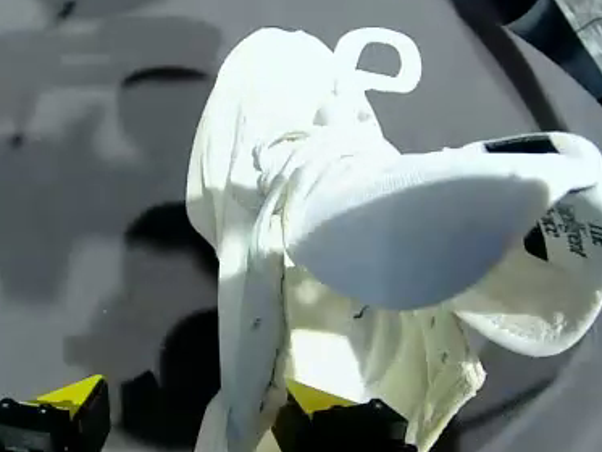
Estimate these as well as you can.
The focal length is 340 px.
1. depth of the point at column 134, row 212
[meters]
0.175 metres
2. Given the point at column 375, row 10 and the point at column 33, row 100, return the one closer to the camera.
the point at column 33, row 100
3. Estimate the distance that separates the point at column 375, row 10 and the point at column 16, row 84. [meters]
0.310 metres
4. the depth at the point at column 186, row 320, in meters?
0.172 metres
5. Looking at this photo, what's the depth of the point at column 110, row 231, in meters?
0.169 metres
